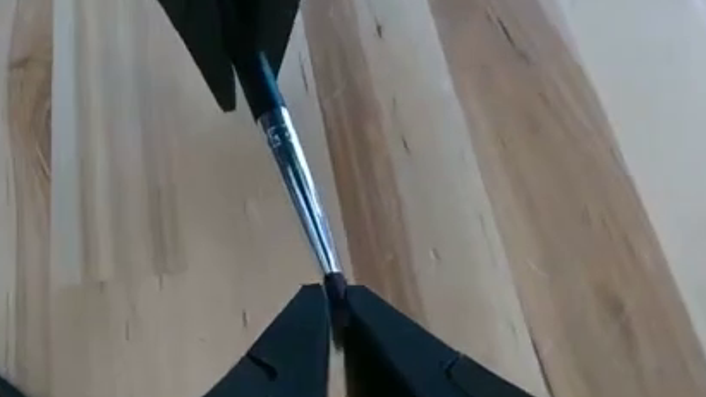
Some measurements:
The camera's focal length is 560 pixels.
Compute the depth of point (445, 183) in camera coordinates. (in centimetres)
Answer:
17.2cm from the camera.
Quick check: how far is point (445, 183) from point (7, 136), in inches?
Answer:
About 5.5in.
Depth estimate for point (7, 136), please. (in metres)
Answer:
Looks like 0.170m.
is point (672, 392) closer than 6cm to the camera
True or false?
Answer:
False
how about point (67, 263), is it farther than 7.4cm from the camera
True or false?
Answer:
True
